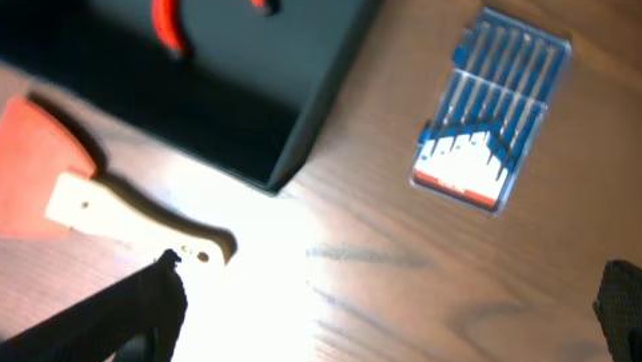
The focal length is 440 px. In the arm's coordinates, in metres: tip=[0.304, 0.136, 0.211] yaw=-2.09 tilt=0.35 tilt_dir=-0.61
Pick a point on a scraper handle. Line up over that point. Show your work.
Scraper handle: pixel (87, 207)
Spot straight below the gripper: (379, 161)
Error right in the picture ~ -0.212 m
Error up in the picture ~ -0.034 m
Picture right, in the arm's axes = (cos(yaw), sin(yaw)) = (cos(-2.09), sin(-2.09)) = (-0.496, -0.868)
Picture up, in the arm's axes = (-sin(yaw), cos(yaw)) = (0.868, -0.496)
Move = error right * picture right + error up * picture up = -0.212 * (-0.496, -0.868) + (-0.034) * (0.868, -0.496) = (0.076, 0.201) m
New position = tip + move = (0.304, 0.136) + (0.076, 0.201) = (0.380, 0.337) m
Length of the move = sqrt(0.076**2 + 0.201**2) = 0.215 m
Lined up to begin with (within 0.02 m)? 0.215 >= 0.02, so no
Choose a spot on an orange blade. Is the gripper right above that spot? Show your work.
Orange blade: pixel (36, 151)
Spot straight below the gripper: (379, 161)
Error right in the picture ~ -0.241 m
Error up in the picture ~ 0.008 m
Picture right, in the arm's axes = (cos(yaw), sin(yaw)) = (cos(-2.09), sin(-2.09)) = (-0.496, -0.868)
Picture up, in the arm's axes = (-sin(yaw), cos(yaw)) = (0.868, -0.496)
Move = error right * picture right + error up * picture up = -0.241 * (-0.496, -0.868) + 0.008 * (0.868, -0.496) = (0.126, 0.205) m
New position = tip + move = (0.304, 0.136) + (0.126, 0.205) = (0.430, 0.341) m
Length of the move = sqrt(0.126**2 + 0.205**2) = 0.241 m
Lined up (within 0.02 m)? 0.241 >= 0.02, so no
